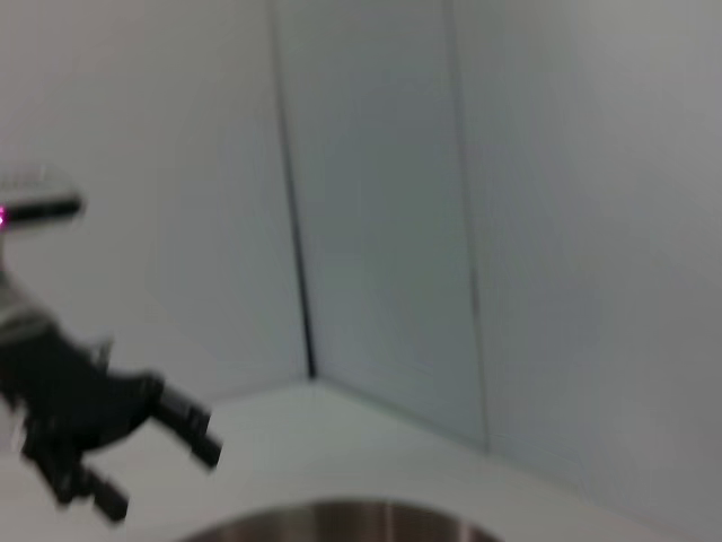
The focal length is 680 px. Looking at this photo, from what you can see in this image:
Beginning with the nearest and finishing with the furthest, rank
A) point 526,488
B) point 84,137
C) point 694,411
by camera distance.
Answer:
point 694,411
point 526,488
point 84,137

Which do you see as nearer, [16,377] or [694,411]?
[16,377]

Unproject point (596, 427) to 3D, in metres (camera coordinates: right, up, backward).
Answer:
(0.199, -0.135, -0.601)

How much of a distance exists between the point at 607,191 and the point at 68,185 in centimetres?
65.3

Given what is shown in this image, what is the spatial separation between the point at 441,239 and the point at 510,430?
0.695 feet

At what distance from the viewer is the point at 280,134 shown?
1.013 metres

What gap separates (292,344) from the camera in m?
1.032

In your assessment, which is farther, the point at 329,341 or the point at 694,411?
the point at 329,341

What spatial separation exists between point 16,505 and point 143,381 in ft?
1.245

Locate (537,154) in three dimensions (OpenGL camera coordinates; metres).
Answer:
(0.152, 0.106, -0.616)

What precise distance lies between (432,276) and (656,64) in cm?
33.2

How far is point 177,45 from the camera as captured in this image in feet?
3.066

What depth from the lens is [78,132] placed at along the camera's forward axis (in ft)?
2.868

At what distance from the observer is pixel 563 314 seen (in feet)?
2.013

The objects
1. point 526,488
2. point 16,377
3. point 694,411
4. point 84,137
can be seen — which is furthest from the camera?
point 84,137

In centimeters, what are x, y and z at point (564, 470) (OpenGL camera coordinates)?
(18.2, -18.4, -64.0)

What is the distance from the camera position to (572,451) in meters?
0.629

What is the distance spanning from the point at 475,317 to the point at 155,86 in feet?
1.762

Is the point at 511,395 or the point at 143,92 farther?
the point at 143,92

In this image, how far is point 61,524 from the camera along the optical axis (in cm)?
63.5

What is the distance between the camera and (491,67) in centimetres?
65.3

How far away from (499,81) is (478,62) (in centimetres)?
3.4

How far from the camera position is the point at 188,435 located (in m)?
0.424
